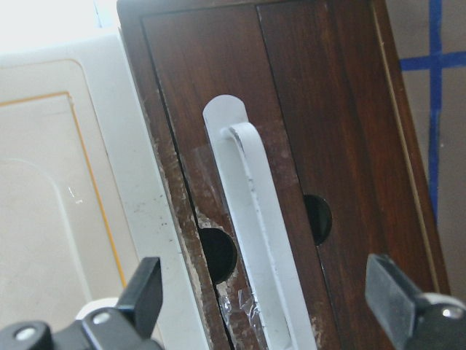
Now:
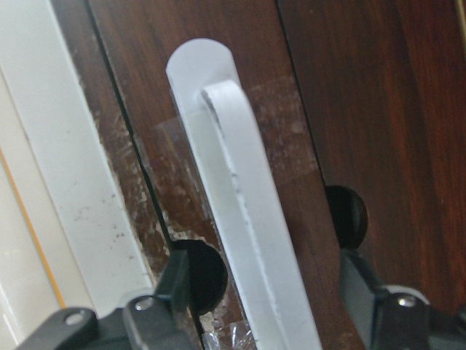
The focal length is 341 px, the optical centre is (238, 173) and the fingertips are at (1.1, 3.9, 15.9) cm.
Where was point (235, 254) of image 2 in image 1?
[244, 238]
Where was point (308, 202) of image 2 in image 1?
[292, 205]
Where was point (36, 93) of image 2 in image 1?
[115, 125]
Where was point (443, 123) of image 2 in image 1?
[381, 156]
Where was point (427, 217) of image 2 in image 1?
[372, 220]
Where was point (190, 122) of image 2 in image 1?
[217, 147]
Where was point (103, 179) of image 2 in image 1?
[155, 184]
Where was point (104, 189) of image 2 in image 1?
[155, 191]
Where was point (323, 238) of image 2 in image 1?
[302, 231]
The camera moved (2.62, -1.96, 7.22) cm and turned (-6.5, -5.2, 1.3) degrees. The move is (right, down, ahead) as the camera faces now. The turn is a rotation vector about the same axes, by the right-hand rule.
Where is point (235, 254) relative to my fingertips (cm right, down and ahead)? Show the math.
In image 1: (244, 238)
Lens distortion: small
Corrected for the turn = (244, 238) rotated by (6.5, 5.2, -1.3) degrees = (276, 198)
Shift in y = 198 − 254 = -56 px
Pixels from centre = 198 − 173 = 25 px
Depth = (focal length × move down − pixels from centre × move ahead) / shift = (341 × (-1.96) − 25 × 7.22) / (-56) = (-668.36 − 180.5) / (-56) = -848.86 / (-56) = 15.2 cm
Right of the camera = (x − centre x) × depth / focal length = (235 − 238) × 15.2 / 341 = -0.1 cm
Down from the camera = (y − centre y) × depth / focal length = (254 − 173) × 15.2 / 341 = 3.6 cm
Offset = (right, down, depth) − fingertips = (-0.1, 3.6, 15.2) − (1.1, 3.9, 15.9) = (-1.2, -0.3, -0.7) cm
Would closing now pinch that exact spot? yes
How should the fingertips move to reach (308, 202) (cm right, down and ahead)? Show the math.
In image 1: (292, 205)
Lens distortion: small
Corrected for the turn = (292, 205) rotated by (6.5, 5.2, -1.3) degrees = (324, 165)
Shift in y = 165 − 202 = -37 px
Pixels from centre = 165 − 173 = -8 px
Depth = (focal length × move down − pixels from centre × move ahead) / shift = (341 × (-1.96) − (-8) × 7.22) / (-37) = (-668.36 − (-57.76)) / (-37) = -610.6 / (-37) = 16.5 cm
Right of the camera = (x − centre x) × depth / focal length = (308 − 238) × 16.5 / 341 = 3.4 cm
Down from the camera = (y − centre y) × depth / focal length = (202 − 173) × 16.5 / 341 = 1.4 cm
Offset = (right, down, depth) − fingertips = (3.4, 1.4, 16.5) − (1.1, 3.9, 15.9) = (2.3, -2.5, 0.6) cm
Would closing now pinch that exact spot? no
